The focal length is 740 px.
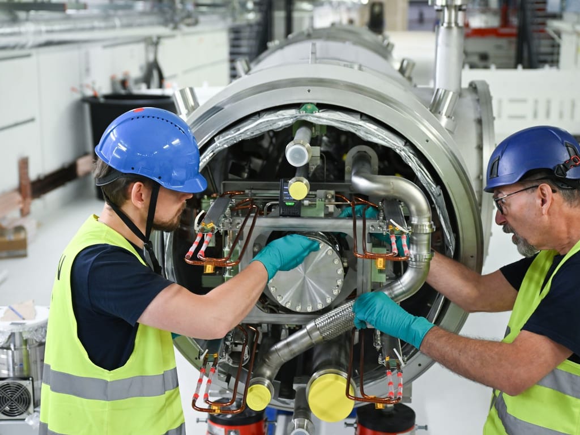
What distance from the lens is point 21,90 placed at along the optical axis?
5.28m

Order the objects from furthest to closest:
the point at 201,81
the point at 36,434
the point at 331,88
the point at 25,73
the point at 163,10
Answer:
the point at 201,81, the point at 163,10, the point at 25,73, the point at 36,434, the point at 331,88

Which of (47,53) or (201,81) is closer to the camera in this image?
(47,53)

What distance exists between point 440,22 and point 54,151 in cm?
412

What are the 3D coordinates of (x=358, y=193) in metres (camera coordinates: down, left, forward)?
(-0.06, -0.19, 1.98)

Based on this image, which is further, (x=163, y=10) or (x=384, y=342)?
(x=163, y=10)

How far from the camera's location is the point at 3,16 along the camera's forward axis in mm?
4254

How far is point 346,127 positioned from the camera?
1.81m

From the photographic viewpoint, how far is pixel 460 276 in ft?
6.32

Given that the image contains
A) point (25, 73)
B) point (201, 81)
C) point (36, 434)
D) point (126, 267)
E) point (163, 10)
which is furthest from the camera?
point (201, 81)

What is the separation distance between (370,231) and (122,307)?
62cm

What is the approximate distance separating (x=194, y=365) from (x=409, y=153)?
816 mm

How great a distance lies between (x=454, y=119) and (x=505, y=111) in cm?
600

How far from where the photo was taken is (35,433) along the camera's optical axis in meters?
2.22

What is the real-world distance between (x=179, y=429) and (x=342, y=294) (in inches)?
21.7

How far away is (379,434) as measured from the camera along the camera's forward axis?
2.10 metres

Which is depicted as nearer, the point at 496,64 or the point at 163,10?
the point at 163,10

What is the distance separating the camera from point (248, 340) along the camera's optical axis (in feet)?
6.57

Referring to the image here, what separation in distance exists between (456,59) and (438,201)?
813mm

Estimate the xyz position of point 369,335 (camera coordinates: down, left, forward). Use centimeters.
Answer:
(35, -24, 219)

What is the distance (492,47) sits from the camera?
11344 mm

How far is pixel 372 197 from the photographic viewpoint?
2.01m

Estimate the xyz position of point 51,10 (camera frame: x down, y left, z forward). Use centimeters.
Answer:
(-138, 159, 490)
